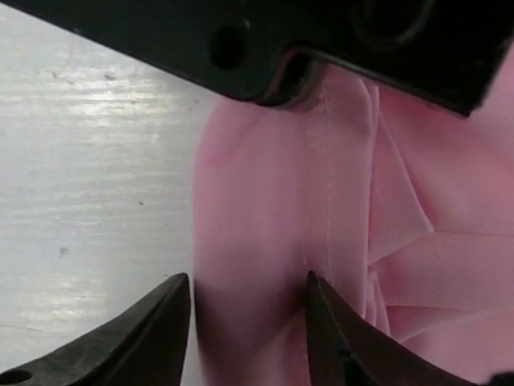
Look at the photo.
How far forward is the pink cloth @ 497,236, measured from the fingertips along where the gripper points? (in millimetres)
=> 14 millimetres
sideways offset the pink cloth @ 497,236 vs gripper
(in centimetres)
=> Right 7.6 centimetres
